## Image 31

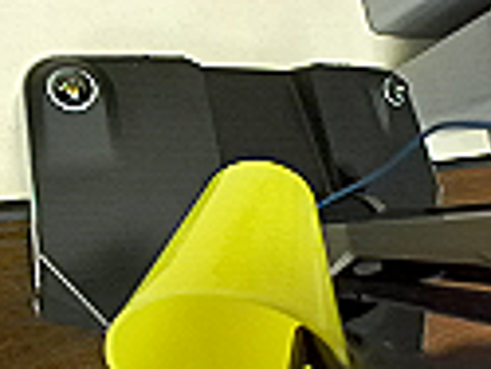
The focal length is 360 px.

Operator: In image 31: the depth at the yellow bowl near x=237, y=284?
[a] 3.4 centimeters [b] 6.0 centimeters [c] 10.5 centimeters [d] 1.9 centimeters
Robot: c
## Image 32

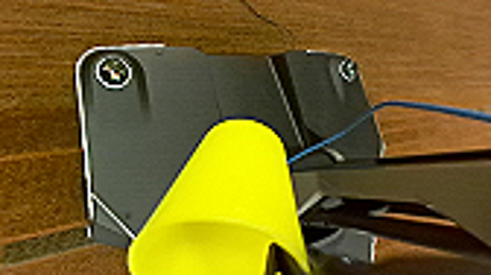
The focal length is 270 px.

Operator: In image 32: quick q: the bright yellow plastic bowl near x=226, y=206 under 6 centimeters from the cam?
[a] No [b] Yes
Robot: a
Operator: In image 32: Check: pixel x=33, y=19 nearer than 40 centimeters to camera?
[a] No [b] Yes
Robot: a
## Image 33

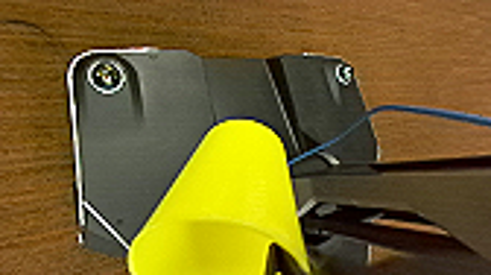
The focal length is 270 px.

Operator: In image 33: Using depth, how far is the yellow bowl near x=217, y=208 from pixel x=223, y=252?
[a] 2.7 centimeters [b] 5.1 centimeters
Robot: b
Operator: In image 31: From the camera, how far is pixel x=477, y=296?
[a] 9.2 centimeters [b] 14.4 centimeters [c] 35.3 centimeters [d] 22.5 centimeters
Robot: d
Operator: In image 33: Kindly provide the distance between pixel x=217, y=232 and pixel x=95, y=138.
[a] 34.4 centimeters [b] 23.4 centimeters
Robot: a
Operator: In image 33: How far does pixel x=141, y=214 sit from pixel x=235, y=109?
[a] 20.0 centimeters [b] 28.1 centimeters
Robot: b
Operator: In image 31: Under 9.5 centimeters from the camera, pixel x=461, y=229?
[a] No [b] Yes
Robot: a
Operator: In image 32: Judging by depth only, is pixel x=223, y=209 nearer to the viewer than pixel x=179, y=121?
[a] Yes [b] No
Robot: a
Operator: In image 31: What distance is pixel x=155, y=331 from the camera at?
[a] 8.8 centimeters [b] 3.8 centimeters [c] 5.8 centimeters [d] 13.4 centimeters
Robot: d
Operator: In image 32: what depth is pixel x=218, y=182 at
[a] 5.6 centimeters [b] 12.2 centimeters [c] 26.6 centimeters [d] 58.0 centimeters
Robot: b
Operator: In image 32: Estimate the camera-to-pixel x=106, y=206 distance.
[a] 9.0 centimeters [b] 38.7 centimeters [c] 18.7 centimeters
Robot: b
